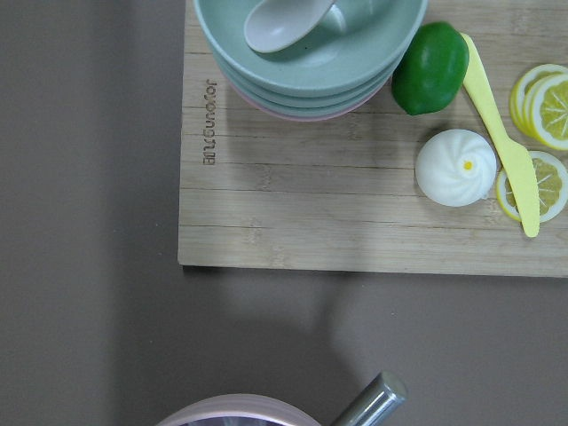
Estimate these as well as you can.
1. The cutting board @ (x=337, y=223) is how far from the camera? (Unit: cm) Return JSON.
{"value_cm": 33.8}
2. is point (x=240, y=140) closer than 64 centimeters to the camera
Return JSON.
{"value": true}
3. From this vantage point, how far off is point (x=62, y=217)? (Unit: cm) Return JSON.
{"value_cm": 35.6}
4. Point (x=153, y=319) is how far from the camera? (Unit: cm) Return JSON.
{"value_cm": 35.5}
